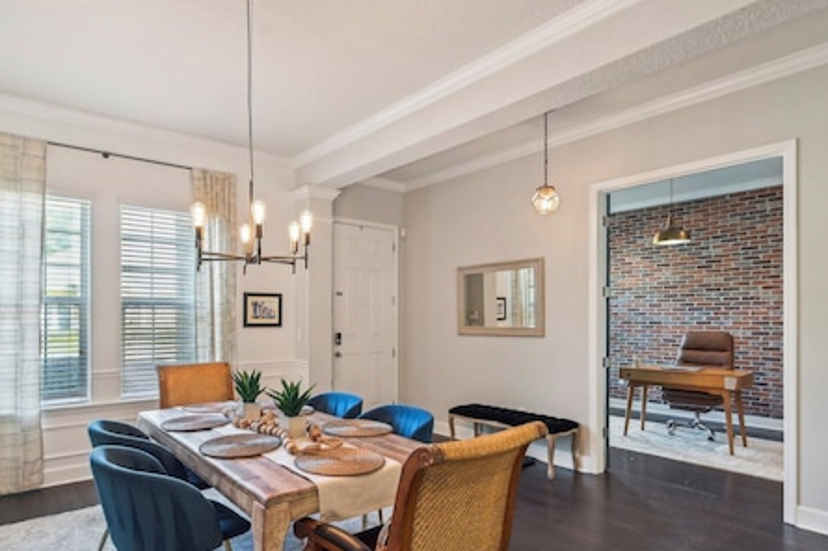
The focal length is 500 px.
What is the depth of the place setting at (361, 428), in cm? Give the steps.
Edge pixels: (321, 429), (391, 427)
True size ≈ 37.1 cm
Size in the image = √((391 − 321)² + (429 − 427)²) = 70 px
Depth = focal length × true size ÷ size in the image = 500 × 37.1 ÷ 70 = 265.0 cm
